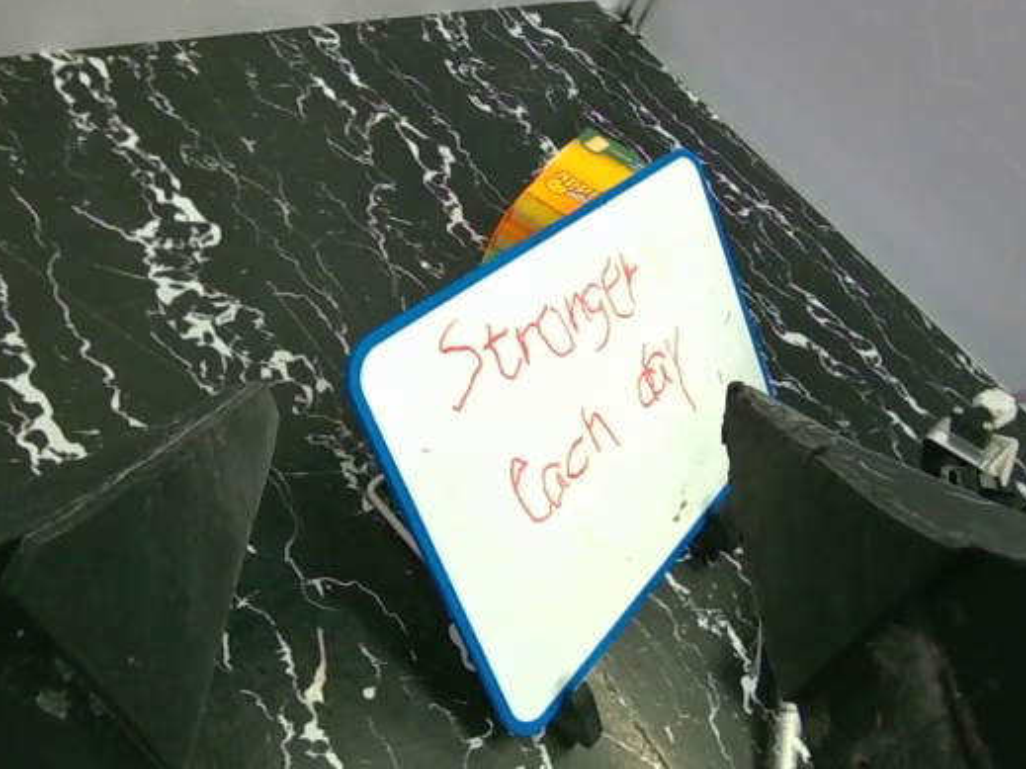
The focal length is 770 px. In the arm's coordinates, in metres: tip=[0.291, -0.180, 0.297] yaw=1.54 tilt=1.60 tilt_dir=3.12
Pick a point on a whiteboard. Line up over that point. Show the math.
Whiteboard: pixel (540, 408)
Going straight down, the gripper lands at: (293, 740)
Gap right in the picture ≈ 0.084 m
Gap up in the picture ≈ 0.134 m
Picture right, in the arm's axes = (cos(yaw), sin(yaw)) = (cos(1.54), sin(1.54)) = (0.031, 1.000)
Picture up, in the arm's axes = (-sin(yaw), cos(yaw)) = (-1.000, 0.031)
Move = gap right * picture right + gap up * picture up = 0.084 * (0.031, 1.000) + 0.134 * (-1.000, 0.031) = (-0.131, 0.088) m
Goal = tip + move = (0.291, -0.180) + (-0.131, 0.088) = (0.160, -0.092) m
Distance to move = sqrt((-0.131)^2 + 0.088^2) = 0.158 m
Lined up before the move (within 0.02 m)? 0.158 >= 0.02, so no
